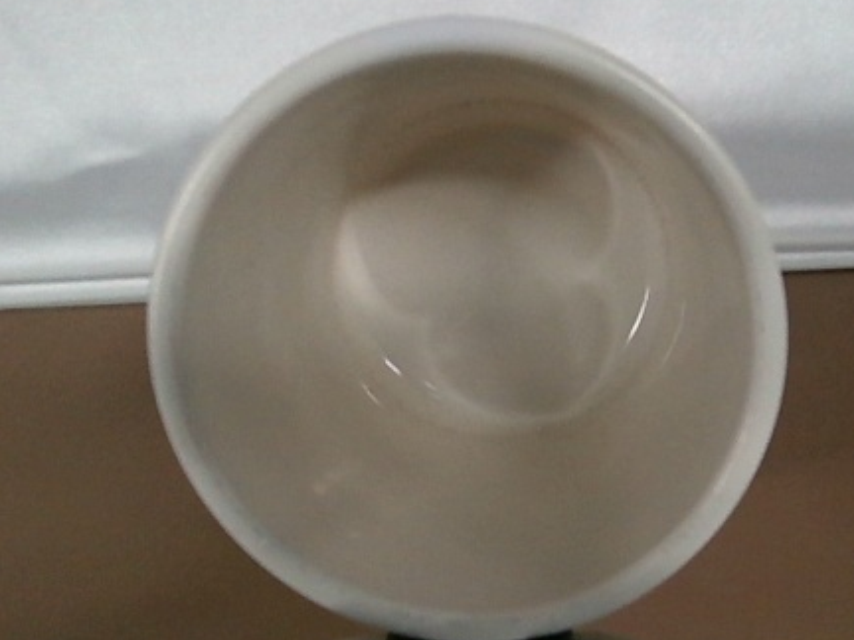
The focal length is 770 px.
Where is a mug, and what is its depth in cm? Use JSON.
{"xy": [467, 326], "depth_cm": 18.6}
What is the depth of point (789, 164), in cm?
23.0
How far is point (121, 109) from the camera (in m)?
0.223
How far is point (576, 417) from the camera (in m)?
0.184
